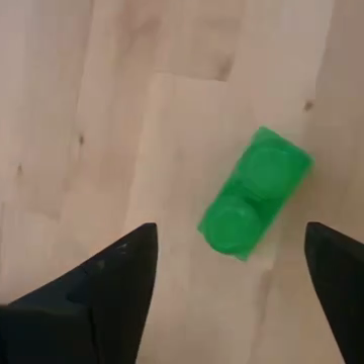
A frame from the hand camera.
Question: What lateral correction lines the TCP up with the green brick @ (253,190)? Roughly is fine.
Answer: 1cm right.

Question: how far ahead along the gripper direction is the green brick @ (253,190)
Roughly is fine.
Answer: 4cm.

